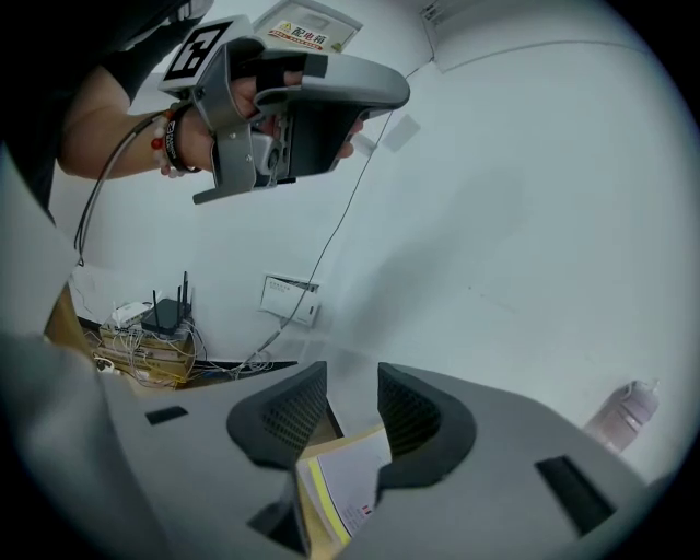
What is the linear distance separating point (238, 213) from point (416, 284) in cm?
78.7

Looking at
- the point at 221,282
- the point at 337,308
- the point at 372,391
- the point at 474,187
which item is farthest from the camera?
the point at 337,308

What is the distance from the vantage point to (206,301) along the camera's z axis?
0.669 meters

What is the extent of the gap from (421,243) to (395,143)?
60.5 centimetres

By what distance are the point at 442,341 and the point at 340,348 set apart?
561mm

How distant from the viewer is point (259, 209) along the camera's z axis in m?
0.651

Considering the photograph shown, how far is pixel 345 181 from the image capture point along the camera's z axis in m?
0.756

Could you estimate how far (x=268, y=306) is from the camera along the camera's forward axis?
0.810 m

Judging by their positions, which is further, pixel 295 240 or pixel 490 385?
pixel 295 240

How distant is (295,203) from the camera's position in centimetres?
70.7

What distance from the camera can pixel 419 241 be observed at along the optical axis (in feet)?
1.825

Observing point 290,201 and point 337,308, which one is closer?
point 290,201

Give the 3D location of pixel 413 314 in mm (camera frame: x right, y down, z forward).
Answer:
(206, 110, 524)

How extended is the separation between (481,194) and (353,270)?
2.137 ft

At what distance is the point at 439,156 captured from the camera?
1.692 feet

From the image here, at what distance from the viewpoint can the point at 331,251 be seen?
0.858 metres

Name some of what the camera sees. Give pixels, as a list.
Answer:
- bottle (626, 413)
- book (348, 486)

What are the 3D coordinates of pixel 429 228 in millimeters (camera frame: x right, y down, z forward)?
(268, -185, 528)
